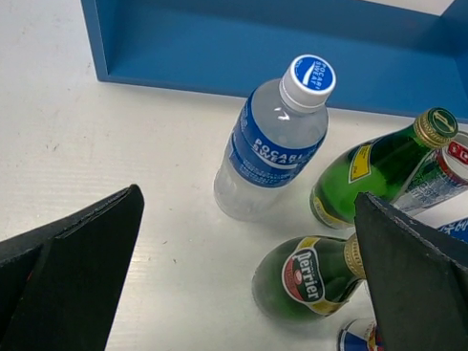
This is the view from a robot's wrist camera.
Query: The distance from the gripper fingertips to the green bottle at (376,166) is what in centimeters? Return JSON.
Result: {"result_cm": 18.6}
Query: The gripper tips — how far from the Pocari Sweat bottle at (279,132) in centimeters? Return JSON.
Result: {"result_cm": 10.4}
